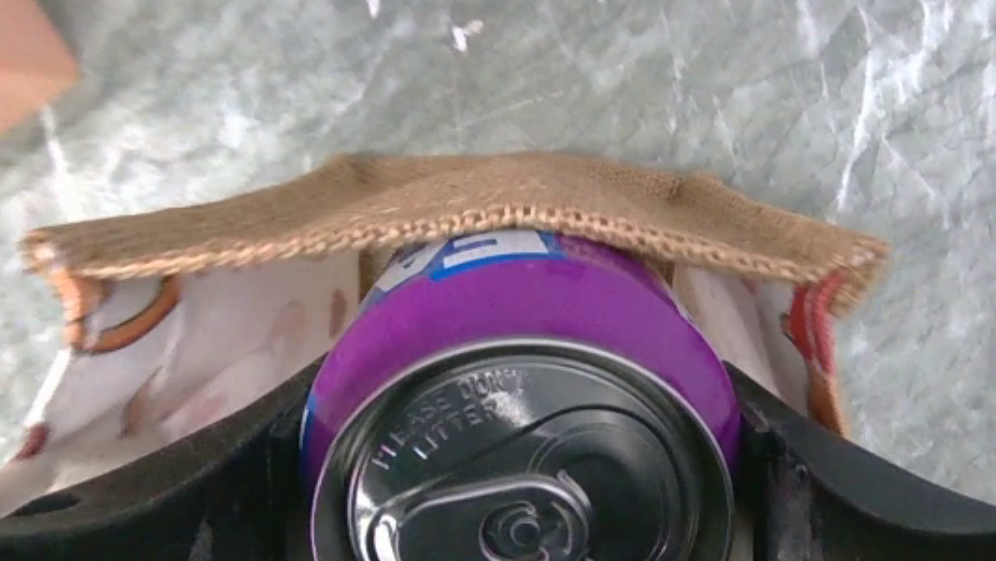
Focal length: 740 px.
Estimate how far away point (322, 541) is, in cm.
9.5
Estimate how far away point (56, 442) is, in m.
0.129
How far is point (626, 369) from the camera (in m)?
0.094
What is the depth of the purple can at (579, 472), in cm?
10.2
